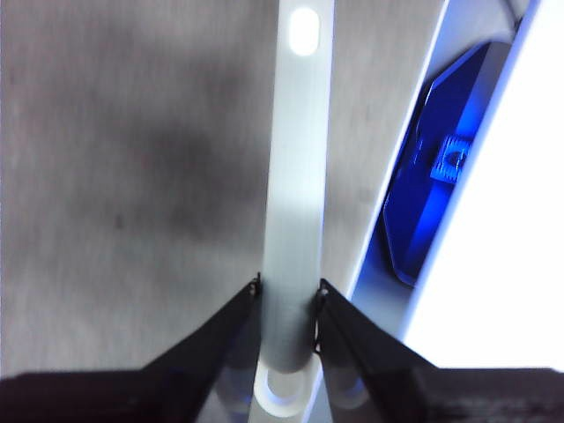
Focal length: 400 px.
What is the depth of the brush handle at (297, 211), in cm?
11.9
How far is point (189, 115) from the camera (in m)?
0.249
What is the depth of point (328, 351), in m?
0.110
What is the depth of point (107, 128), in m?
0.258
